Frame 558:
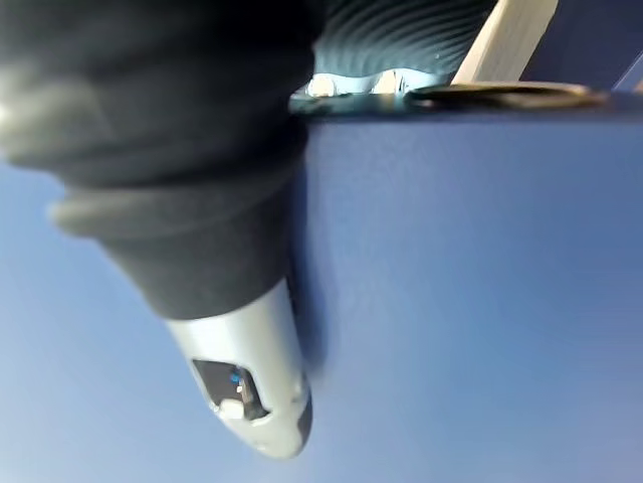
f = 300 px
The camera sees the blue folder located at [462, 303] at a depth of 87 mm.
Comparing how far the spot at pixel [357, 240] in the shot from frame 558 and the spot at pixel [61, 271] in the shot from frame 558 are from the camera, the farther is the spot at pixel [61, 271] in the shot from frame 558.
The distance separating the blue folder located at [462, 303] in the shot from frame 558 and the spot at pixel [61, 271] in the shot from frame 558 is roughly 136 mm.
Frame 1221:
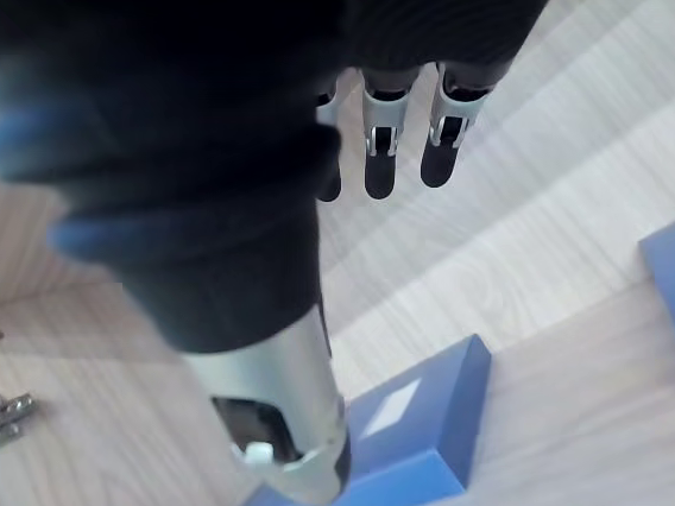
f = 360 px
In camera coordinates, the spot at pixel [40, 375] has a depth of 357 mm.
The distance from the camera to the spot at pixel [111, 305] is 464 mm.
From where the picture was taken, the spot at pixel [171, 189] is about 46 mm away.
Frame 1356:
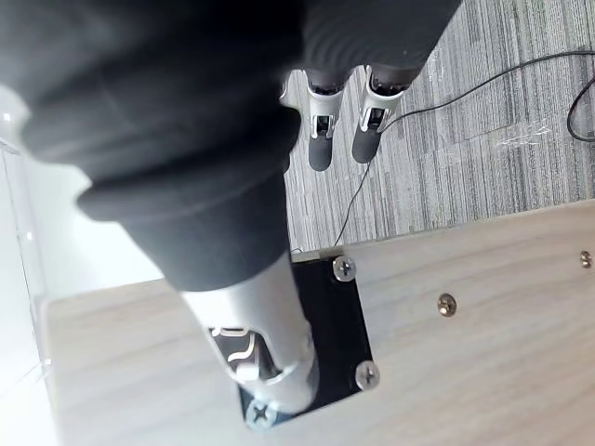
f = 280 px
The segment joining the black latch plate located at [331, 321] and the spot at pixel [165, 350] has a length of 54 mm.
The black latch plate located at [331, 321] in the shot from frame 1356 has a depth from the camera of 100 mm.
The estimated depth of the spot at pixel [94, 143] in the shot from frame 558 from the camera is 52 mm.
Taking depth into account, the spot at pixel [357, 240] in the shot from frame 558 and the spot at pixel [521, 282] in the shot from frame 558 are 46 mm apart.
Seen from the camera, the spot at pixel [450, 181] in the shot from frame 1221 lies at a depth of 426 mm.
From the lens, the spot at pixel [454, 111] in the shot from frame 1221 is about 138 mm away.
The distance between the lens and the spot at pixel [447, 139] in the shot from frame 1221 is 156 mm.
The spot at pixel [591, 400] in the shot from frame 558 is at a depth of 95 mm.
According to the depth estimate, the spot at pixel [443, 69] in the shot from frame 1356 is 864 mm from the camera.
